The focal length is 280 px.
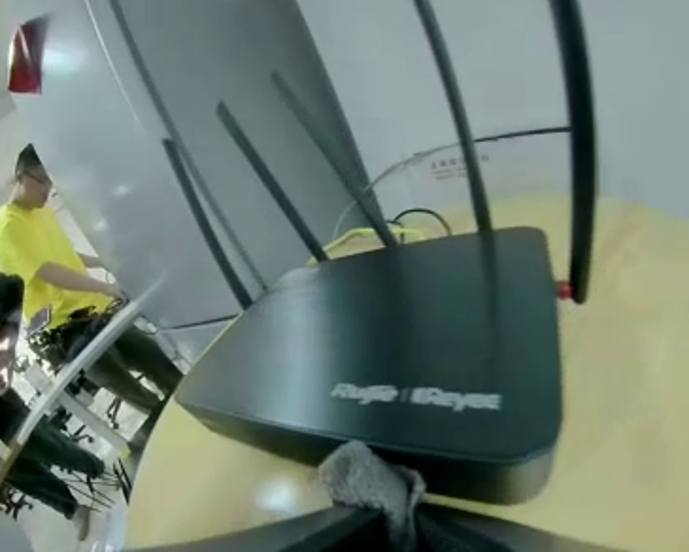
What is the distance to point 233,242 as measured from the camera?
0.490m

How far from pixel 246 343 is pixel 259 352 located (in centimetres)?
2.4

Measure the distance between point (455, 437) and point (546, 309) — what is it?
7.3 centimetres

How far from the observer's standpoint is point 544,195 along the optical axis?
358 millimetres

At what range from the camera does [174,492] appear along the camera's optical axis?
0.173 metres

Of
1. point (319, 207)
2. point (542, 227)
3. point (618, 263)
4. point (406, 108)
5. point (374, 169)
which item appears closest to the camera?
point (618, 263)

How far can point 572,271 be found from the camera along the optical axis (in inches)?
4.90

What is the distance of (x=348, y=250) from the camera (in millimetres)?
438

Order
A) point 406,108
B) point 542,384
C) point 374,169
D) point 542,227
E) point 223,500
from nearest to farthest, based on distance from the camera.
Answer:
point 542,384, point 223,500, point 542,227, point 406,108, point 374,169

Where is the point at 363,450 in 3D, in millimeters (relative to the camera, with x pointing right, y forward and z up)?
(5, 95, -66)

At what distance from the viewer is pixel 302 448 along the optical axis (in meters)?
0.121

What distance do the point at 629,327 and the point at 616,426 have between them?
75 millimetres

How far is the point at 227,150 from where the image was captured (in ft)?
1.626

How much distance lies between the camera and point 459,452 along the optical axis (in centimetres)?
6.9

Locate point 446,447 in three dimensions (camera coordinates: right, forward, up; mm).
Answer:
(31, 74, -53)

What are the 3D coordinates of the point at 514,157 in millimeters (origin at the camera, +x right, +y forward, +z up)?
(240, 380, 189)

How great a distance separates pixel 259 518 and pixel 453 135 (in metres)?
0.532

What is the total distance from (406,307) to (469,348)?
0.161ft

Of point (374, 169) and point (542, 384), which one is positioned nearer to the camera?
point (542, 384)

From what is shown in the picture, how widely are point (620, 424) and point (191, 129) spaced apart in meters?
0.597

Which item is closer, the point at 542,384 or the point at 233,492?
the point at 542,384

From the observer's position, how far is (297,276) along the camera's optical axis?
269 millimetres

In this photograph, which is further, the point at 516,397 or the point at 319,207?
the point at 319,207
